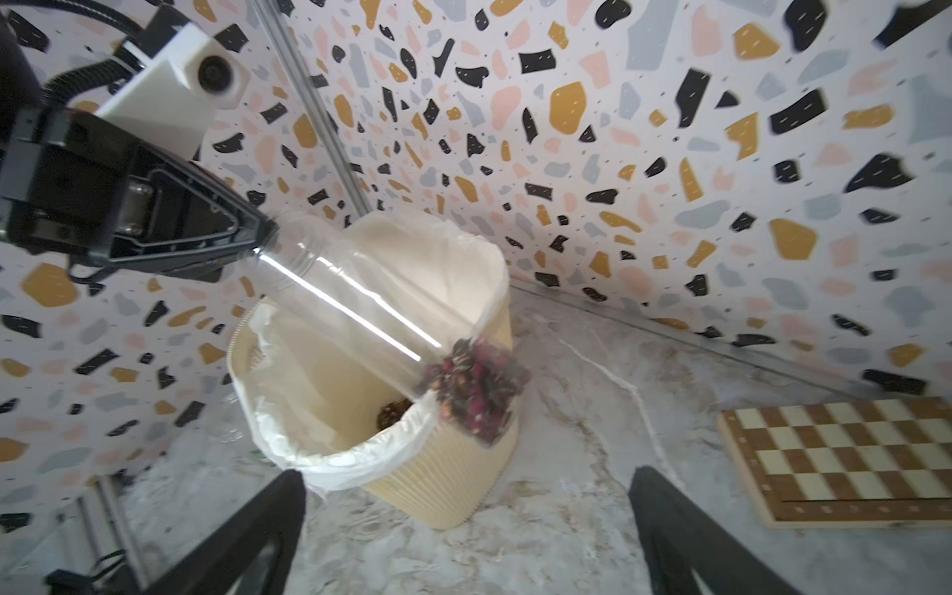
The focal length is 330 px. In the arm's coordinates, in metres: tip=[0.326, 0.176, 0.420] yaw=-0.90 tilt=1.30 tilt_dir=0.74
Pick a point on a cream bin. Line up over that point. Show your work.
Cream bin: pixel (454, 484)
Going straight down, the gripper lands: below the picture
Error right in the picture ≈ -0.084 m
Error up in the picture ≈ 0.103 m
Picture right, in the arm's axes = (cos(yaw), sin(yaw)) = (cos(-0.90), sin(-0.90)) = (0.622, -0.783)
Picture up, in the arm's axes = (-sin(yaw), cos(yaw)) = (0.783, 0.622)
Move = error right × picture right + error up × picture up = -0.084 × (0.622, -0.783) + 0.103 × (0.783, 0.622) = (0.028, 0.130) m
Target = tip + move = (0.326, 0.176) + (0.028, 0.130) = (0.354, 0.306) m
Length of the move = √(0.028² + 0.130²) = 0.133 m
Lined up already (within 0.02 m)? 0.133 ≥ 0.02, so no
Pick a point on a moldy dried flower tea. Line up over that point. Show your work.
Moldy dried flower tea: pixel (474, 382)
Going straight down, the gripper lands: below the picture
Error right in the picture ≈ -0.010 m
Error up in the picture ≈ 0.066 m
Picture right, in the arm's axes = (cos(yaw), sin(yaw)) = (cos(-0.90), sin(-0.90)) = (0.622, -0.783)
Picture up, in the arm's axes = (-sin(yaw), cos(yaw)) = (0.783, 0.622)
Move = error right × picture right + error up × picture up = -0.010 × (0.622, -0.783) + 0.066 × (0.783, 0.622) = (0.045, 0.049) m
Target = tip + move = (0.326, 0.176) + (0.045, 0.049) = (0.371, 0.225) m
Length of the move = √(0.045² + 0.049²) = 0.067 m
Lined up already (within 0.02 m)? 0.067 ≥ 0.02, so no
